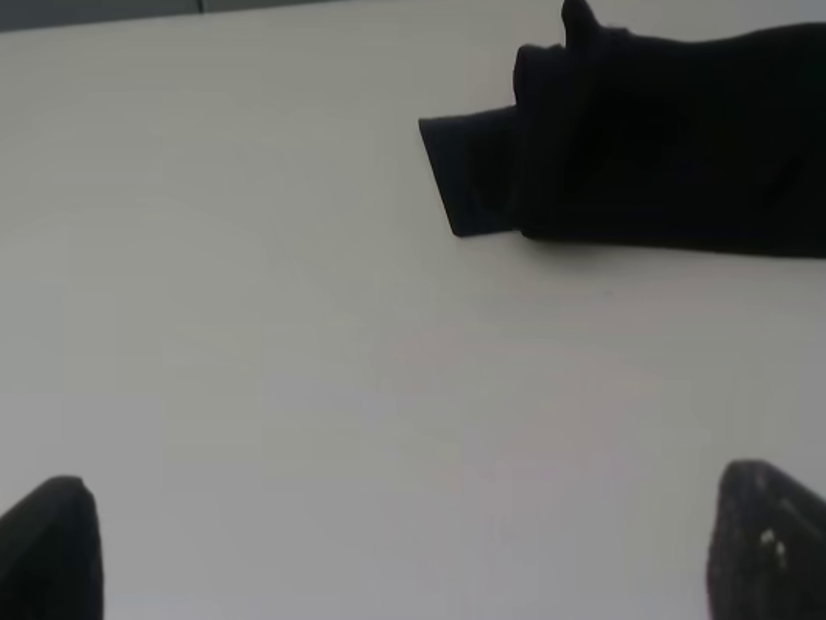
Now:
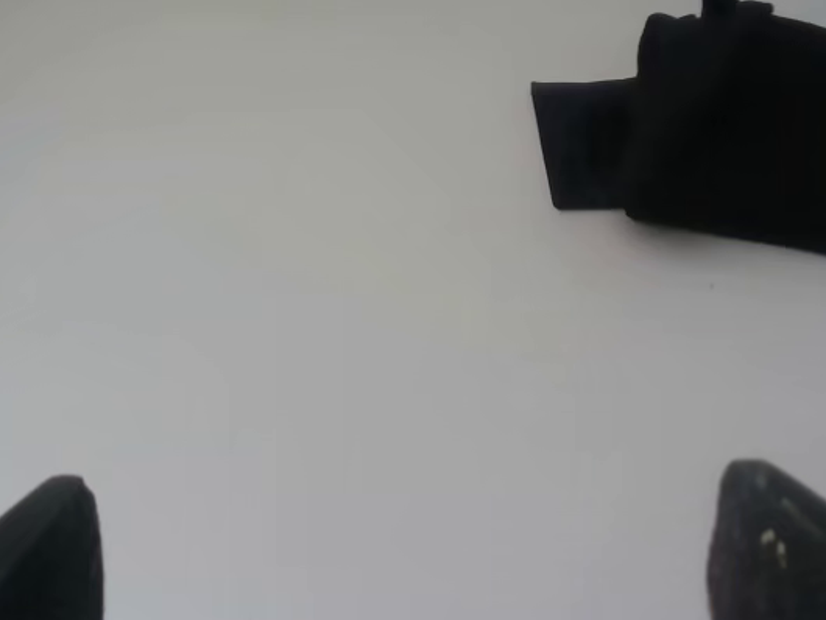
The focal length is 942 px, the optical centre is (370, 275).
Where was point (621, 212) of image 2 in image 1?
[517, 233]
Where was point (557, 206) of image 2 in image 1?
[456, 234]
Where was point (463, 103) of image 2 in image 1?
[356, 146]
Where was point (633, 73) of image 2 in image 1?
[512, 102]
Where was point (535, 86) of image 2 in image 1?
[422, 122]
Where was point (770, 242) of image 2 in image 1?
[658, 246]
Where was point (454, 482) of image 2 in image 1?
[387, 516]
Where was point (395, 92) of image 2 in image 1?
[288, 142]
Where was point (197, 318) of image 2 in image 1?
[113, 388]
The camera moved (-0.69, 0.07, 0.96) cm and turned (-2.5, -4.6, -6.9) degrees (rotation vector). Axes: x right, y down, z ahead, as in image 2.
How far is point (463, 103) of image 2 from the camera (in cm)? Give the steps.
In image 1: (356, 146)
Lens distortion: small
With the camera's turn undone = (356, 146) rotated by (2.5, 4.6, 6.9) degrees = (450, 107)
Parallax in x = 450 - 463 = -13 px
Pixels from centre = 450 - 370 = 80 px
Depth = (focal length * move right - pixels from centre * move ahead) / parallax = (942 * (-0.69) - 80 * 0.96) / (-13) = (-649.98 - 76.8) / (-13) = -726.78 / (-13) = 55.9 cm
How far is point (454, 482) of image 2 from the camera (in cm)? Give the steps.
In image 1: (387, 516)
Lens distortion: small
With the camera's turn undone = (387, 516) rotated by (2.5, 4.6, 6.9) degrees = (436, 478)
Parallax in x = 436 - 454 = -18 px
Pixels from centre = 436 - 370 = 66 px
Depth = (focal length * move right - pixels from centre * move ahead) / parallax = (942 * (-0.69) - 66 * 0.96) / (-18) = (-649.98 - 63.36) / (-18) = -713.34 / (-18) = 39.6 cm
